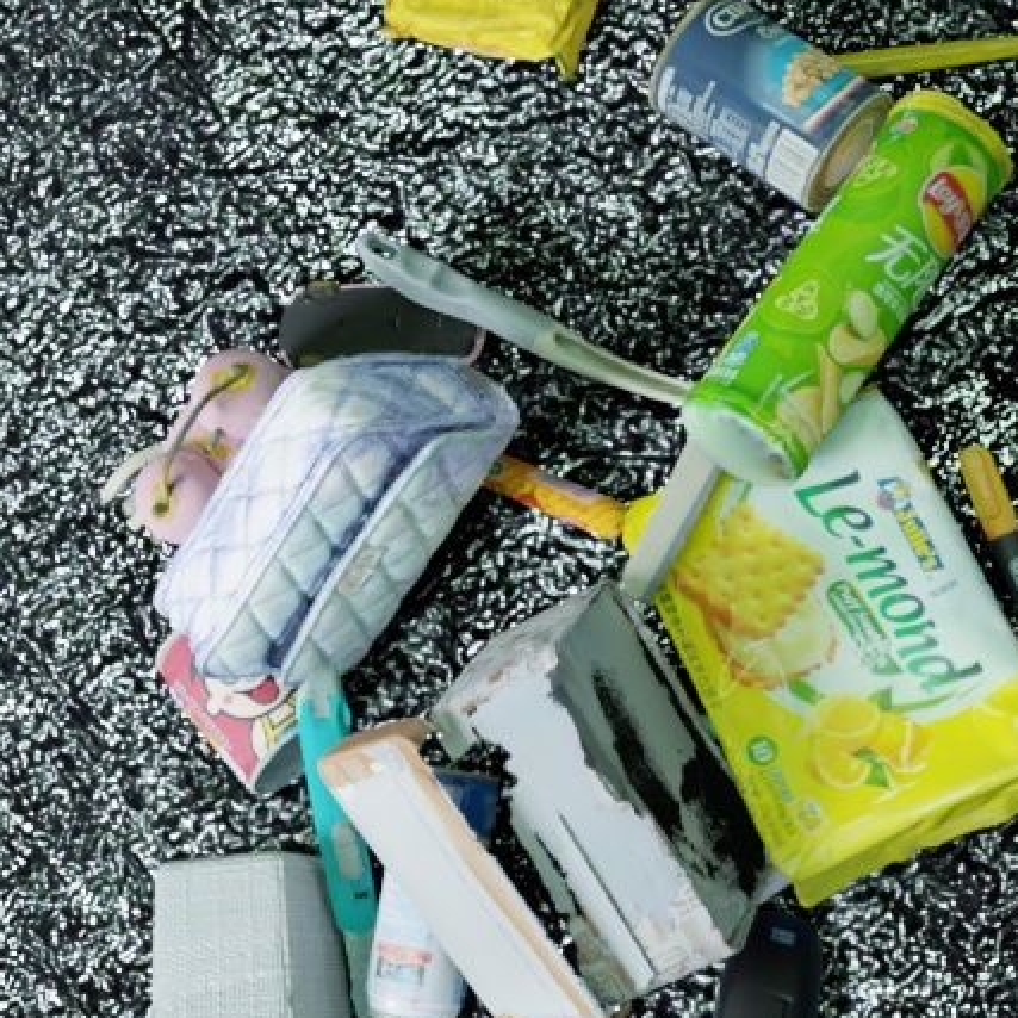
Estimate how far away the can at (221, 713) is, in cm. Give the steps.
Edges: (173, 633), (298, 780)
True size across the view ≈ 10.7 cm
Size in the image = √((298 - 173)² + (780 - 633)²) = 193 px
Focal length ≈ 2190 px
Distance from the camera = focal length · true size / size in the image = 2190 · 10.7 / 193 = 121.4 cm
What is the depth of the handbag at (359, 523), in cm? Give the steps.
Edges: (431, 354), (221, 682)
True size across the view ≈ 20.3 cm
Size in the image = √((431 - 221)² + (682 - 354)²) = 389 px
Distance from the camera = focal length · true size / size in the image = 2190 · 20.3 / 389 = 114.3 cm
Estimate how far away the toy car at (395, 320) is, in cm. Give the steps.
Edges: (278, 343), (488, 336)
True size across the view ≈ 11.9 cm
Size in the image = √((488 - 278)² + (343 - 336)²) = 210 px
Distance from the camera = focal length · true size / size in the image = 2190 · 11.9 / 210 = 124.1 cm
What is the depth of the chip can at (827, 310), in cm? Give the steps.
Edges: (974, 112), (719, 468)
True size across the view ≈ 22.3 cm
Size in the image = √((974 - 719)² + (468 - 112)²) = 438 px
Distance from the camera = focal length · true size / size in the image = 2190 · 22.3 / 438 = 111.5 cm
